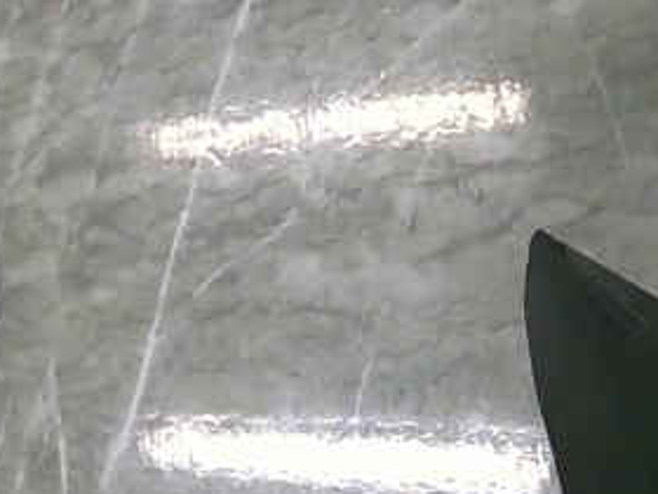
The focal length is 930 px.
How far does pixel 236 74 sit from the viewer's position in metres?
0.29

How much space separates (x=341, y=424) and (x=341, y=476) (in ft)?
0.05

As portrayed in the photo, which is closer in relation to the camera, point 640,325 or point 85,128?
point 640,325

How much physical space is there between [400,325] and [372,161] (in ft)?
0.16

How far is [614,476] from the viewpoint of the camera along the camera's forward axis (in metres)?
0.11

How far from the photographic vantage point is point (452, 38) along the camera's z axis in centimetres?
26.3

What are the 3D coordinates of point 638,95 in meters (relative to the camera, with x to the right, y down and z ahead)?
(0.081, -0.040, 0.243)

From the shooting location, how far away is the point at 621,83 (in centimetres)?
24.4

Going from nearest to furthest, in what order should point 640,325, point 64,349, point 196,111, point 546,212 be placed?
point 640,325 < point 546,212 < point 196,111 < point 64,349

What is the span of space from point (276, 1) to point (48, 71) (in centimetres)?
9.5

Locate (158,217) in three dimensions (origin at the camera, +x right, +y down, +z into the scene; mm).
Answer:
(-57, -10, 308)

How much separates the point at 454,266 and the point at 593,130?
5.3 cm

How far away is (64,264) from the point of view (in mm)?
325

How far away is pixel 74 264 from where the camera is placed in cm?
32.3

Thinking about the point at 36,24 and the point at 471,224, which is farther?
the point at 36,24

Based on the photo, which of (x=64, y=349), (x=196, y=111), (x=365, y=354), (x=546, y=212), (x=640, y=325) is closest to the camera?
(x=640, y=325)

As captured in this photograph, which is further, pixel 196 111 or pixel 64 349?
pixel 64 349

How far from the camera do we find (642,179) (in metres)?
0.24

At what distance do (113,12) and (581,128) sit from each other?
0.16 meters

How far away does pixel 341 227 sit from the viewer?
11.01 inches

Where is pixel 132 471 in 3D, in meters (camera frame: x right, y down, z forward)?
(-0.066, 0.074, 0.315)

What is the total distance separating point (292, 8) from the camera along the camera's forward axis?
0.28 meters

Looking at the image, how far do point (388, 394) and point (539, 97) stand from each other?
0.10 meters
